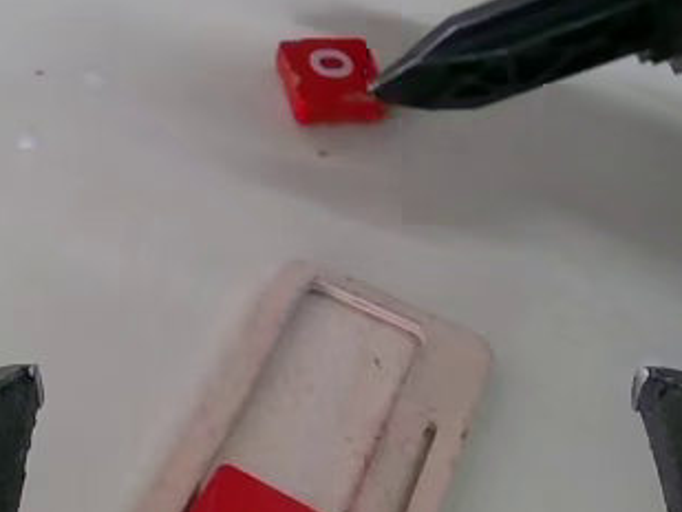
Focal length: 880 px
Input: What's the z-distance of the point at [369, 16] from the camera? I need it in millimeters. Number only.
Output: 313
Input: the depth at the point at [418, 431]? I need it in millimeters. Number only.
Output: 209
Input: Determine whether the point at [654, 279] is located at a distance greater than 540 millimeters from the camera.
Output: nope
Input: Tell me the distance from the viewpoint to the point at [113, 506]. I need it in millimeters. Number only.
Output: 179
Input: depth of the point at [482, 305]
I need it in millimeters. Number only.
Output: 243
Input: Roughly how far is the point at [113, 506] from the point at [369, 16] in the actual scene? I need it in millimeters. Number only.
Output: 200
